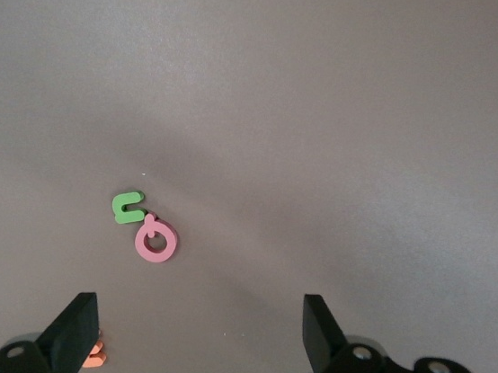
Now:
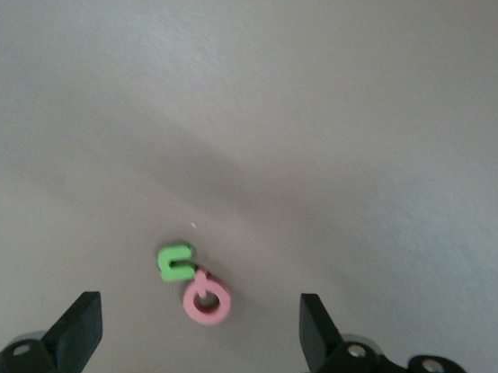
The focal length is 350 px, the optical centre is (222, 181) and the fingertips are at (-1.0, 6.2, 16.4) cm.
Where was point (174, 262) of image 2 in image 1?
[126, 207]
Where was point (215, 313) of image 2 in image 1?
[162, 251]
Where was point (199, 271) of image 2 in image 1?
[148, 215]
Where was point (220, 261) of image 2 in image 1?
[168, 207]
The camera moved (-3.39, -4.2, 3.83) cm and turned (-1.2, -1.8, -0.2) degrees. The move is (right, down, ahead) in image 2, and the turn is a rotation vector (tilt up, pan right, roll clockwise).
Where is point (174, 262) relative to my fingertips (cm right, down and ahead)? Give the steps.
Match in image 1: (126, 207)
Lens distortion: small
With the camera's turn undone = (126, 207) rotated by (1.2, 1.8, 0.2) degrees = (138, 199)
Shift in y = 199 - 262 = -63 px
Pixels from centre = 199 - 181 = 18 px
Depth = (focal length * move down - pixels from centre * move ahead) / shift = (350 * (-4.2) - 18 * 3.83) / (-63) = (-1470 - 68.94) / (-63) = -1538.94 / (-63) = 24.4 cm
Right of the camera = (x - centre x) * depth / focal length = (174 - 222) * 24.4 / 350 = -3.3 cm
Down from the camera = (y - centre y) * depth / focal length = (262 - 181) * 24.4 / 350 = 5.6 cm
Offset = (right, down, depth) - fingertips = (-3.3, 5.6, 24.4) - (-1.0, 6.2, 16.4) = (-2.3, -0.6, 8.0) cm
Would the fingertips close on that exact spot? no
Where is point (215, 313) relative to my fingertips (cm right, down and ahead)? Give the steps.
Match in image 1: (162, 251)
Lens distortion: small
With the camera's turn undone = (162, 251) rotated by (1.2, 1.8, 0.2) degrees = (173, 243)
Shift in y = 243 - 313 = -70 px
Pixels from centre = 243 - 181 = 62 px
Depth = (focal length * move down - pixels from centre * move ahead) / shift = (350 * (-4.2) - 62 * 3.83) / (-70) = (-1470 - 237.46) / (-70) = -1707.46 / (-70) = 24.4 cm
Right of the camera = (x - centre x) * depth / focal length = (215 - 222) * 24.4 / 350 = -0.5 cm
Down from the camera = (y - centre y) * depth / focal length = (313 - 181) * 24.4 / 350 = 9.2 cm
Offset = (right, down, depth) - fingertips = (-0.5, 9.2, 24.4) - (-1.0, 6.2, 16.4) = (0.5, 3.0, 8.0) cm
Would the fingertips close on that exact spot? no
